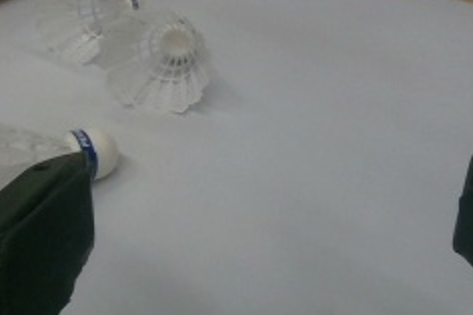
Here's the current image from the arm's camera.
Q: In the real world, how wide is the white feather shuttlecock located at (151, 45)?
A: approximately 2.5 in
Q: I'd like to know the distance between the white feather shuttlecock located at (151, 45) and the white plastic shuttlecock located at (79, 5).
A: approximately 4.0 in
